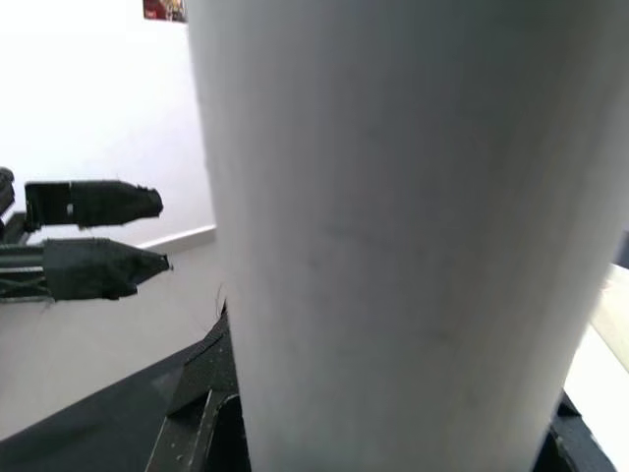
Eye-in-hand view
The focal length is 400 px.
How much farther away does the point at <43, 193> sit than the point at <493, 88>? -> 0.17m
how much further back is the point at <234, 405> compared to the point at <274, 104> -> 0.02m
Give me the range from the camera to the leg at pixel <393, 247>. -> 0.05m
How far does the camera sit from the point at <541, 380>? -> 0.05m
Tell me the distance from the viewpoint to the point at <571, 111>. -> 0.04m
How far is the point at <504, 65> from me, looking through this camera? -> 0.04m
